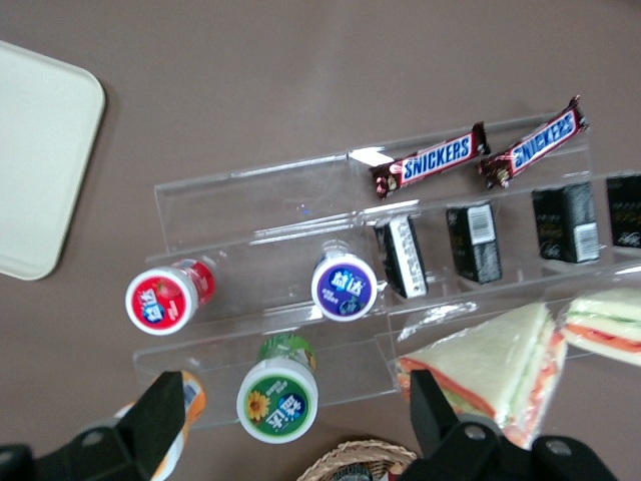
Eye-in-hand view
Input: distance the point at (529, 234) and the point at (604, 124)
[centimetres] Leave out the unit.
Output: 17.0
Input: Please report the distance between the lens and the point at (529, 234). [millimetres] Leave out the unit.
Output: 482
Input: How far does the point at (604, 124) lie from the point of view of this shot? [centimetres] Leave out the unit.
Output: 48.4
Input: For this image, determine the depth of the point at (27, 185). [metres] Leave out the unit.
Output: 0.470
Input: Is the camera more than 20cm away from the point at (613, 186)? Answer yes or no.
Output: Yes.
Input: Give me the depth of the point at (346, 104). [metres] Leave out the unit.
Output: 0.477
